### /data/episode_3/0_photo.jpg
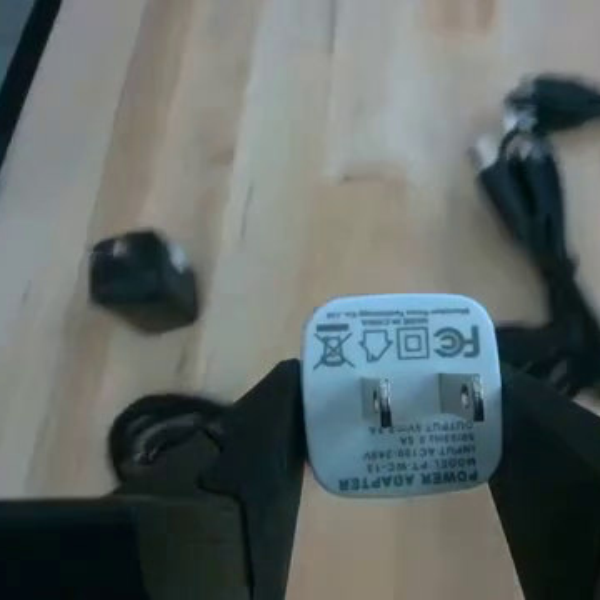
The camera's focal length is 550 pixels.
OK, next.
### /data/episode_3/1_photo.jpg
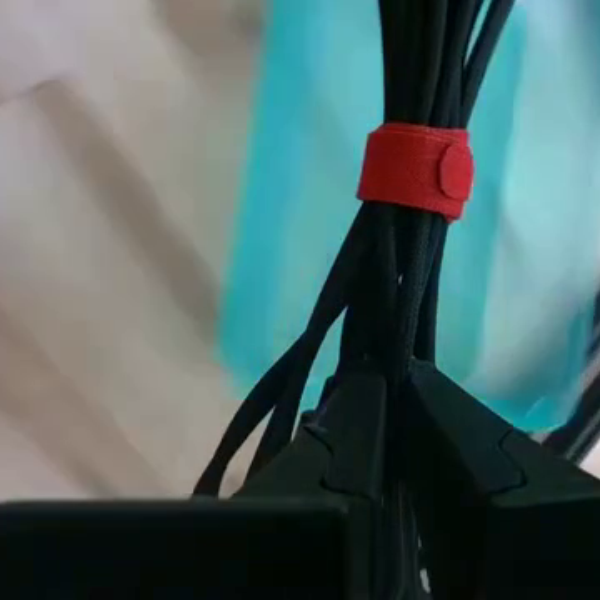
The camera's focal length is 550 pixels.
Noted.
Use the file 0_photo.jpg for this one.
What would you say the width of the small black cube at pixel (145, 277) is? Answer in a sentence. I'd estimate 4.6 centimeters.
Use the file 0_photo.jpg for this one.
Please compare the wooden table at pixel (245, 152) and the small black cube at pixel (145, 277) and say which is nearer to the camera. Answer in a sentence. It's the small black cube.
